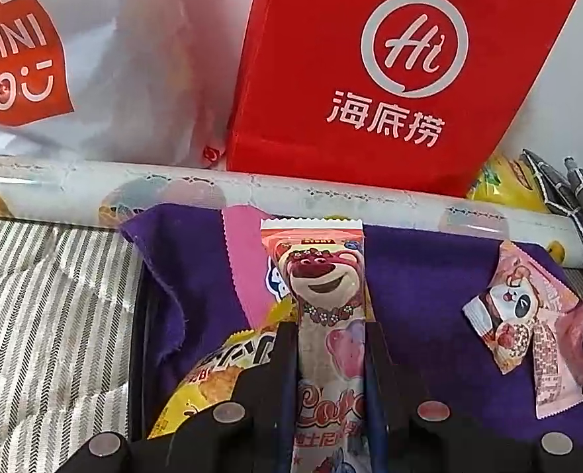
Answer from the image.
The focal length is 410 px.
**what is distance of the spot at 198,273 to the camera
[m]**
0.237 meters

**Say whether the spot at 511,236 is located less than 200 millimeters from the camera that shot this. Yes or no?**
no

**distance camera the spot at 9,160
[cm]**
22.4 centimeters

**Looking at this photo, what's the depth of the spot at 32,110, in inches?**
8.5 inches

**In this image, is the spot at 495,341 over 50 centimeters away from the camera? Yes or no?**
no

